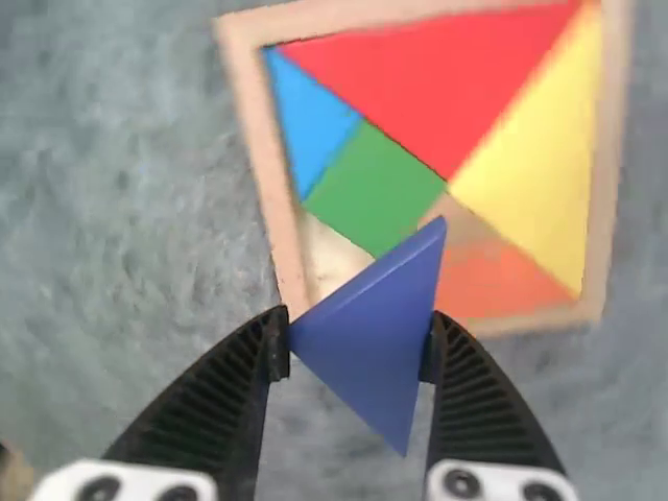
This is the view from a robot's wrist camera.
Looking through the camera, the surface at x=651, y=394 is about 23 cm away.
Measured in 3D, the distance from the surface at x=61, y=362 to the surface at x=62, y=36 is 12 cm.
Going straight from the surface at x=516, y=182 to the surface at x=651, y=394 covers 14 cm.
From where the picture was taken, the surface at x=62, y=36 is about 15 cm away.
